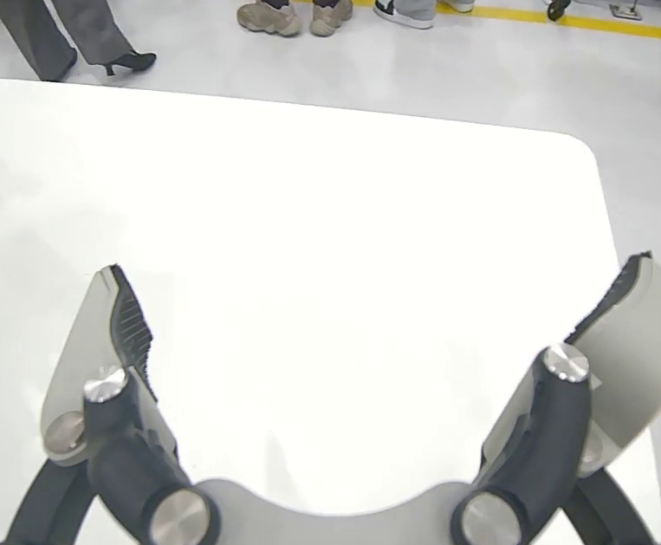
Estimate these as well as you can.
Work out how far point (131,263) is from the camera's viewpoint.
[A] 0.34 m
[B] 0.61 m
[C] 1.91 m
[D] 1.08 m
[A] 0.34 m

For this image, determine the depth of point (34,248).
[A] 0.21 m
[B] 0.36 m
[B] 0.36 m

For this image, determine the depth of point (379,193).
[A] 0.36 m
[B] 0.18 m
[A] 0.36 m

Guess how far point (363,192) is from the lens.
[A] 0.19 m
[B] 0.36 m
[B] 0.36 m

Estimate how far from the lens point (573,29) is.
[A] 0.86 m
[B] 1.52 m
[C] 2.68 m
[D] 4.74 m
[B] 1.52 m

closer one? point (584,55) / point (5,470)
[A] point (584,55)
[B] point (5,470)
[B] point (5,470)

